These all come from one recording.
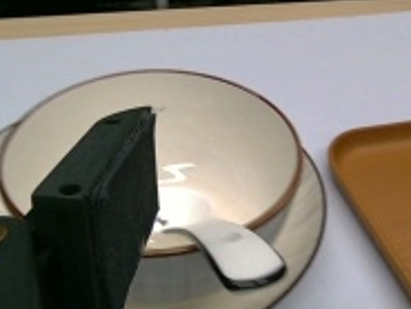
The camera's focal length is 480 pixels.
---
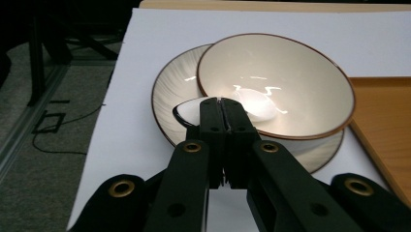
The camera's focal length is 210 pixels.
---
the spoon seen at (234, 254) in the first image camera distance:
12.7cm.
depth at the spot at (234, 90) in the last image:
18.9cm.
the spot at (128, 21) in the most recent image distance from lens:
138.8cm.
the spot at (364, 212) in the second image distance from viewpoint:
5.1cm.
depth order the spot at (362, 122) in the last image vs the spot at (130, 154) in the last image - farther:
The spot at (362, 122) in the last image.
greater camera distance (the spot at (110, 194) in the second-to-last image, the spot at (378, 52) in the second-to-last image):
The spot at (378, 52) in the second-to-last image.
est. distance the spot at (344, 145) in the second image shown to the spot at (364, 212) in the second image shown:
18.3cm.
